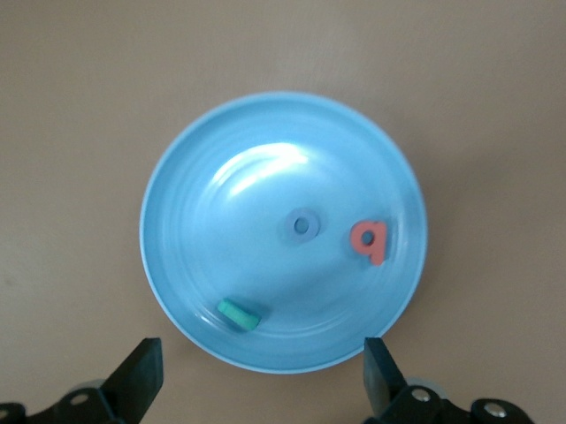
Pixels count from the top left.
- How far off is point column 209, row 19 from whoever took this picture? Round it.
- Estimated at 24cm.
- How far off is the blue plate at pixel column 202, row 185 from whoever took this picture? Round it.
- Estimated at 25cm.
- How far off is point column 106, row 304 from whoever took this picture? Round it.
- Estimated at 27cm.
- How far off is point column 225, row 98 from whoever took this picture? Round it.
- Estimated at 25cm.
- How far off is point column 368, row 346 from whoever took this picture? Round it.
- Estimated at 14cm.
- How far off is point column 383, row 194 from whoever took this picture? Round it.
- Estimated at 24cm.
